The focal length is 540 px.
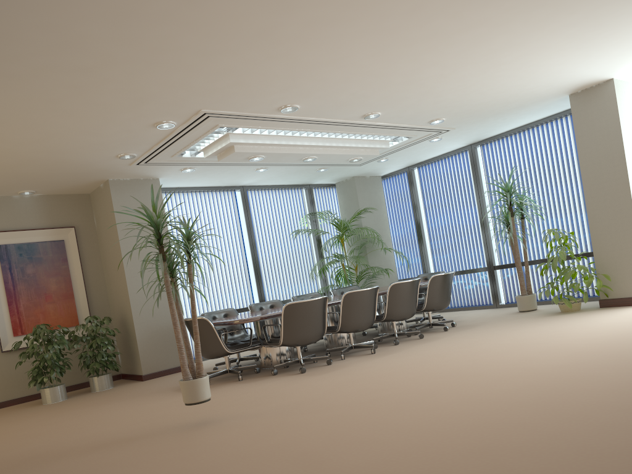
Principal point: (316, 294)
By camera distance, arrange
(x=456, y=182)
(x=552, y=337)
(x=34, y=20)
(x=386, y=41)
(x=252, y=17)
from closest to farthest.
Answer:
(x=34, y=20) → (x=252, y=17) → (x=386, y=41) → (x=552, y=337) → (x=456, y=182)

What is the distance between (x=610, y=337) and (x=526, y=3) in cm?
324

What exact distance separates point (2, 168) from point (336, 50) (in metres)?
4.47

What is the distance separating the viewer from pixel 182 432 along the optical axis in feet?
14.7

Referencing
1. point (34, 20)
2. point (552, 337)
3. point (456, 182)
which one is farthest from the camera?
point (456, 182)

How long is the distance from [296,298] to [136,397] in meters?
3.28

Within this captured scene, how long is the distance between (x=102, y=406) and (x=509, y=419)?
4.88m

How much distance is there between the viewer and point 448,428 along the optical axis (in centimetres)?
340

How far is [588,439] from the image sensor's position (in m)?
2.82

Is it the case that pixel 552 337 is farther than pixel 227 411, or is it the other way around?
pixel 552 337

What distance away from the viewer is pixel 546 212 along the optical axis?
9191 millimetres

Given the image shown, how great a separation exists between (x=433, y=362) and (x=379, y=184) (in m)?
6.65

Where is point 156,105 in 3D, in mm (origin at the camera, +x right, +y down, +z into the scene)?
(-1592, -1893, 5432)

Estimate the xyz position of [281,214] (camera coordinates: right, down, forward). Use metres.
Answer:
(-0.69, -1.61, 10.92)

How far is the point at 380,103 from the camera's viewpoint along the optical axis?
21.7 feet

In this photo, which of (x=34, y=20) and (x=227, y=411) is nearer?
(x=34, y=20)

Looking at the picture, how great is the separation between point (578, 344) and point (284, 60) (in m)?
3.91

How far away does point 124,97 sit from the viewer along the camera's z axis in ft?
16.8

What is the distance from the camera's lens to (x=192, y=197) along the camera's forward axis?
9.70 meters

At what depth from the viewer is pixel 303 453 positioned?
3.39 m

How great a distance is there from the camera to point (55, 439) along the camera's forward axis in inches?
198

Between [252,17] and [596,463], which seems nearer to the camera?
[596,463]

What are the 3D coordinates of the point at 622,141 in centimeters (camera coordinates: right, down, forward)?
(406, -203, 722)
